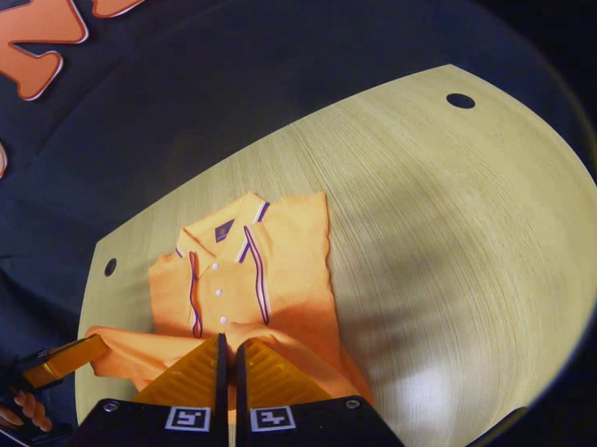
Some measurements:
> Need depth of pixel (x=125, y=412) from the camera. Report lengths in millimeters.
Its depth is about 46 mm.
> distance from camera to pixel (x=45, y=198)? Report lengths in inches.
It's roughly 15.0 in from the lens.
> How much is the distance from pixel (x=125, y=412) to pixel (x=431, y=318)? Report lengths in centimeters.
Estimated: 24.8 cm.
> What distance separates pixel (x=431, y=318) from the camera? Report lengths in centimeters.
Maybe 20.8 cm.
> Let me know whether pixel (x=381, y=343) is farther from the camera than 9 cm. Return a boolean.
True
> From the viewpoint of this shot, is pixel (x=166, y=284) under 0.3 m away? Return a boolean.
False
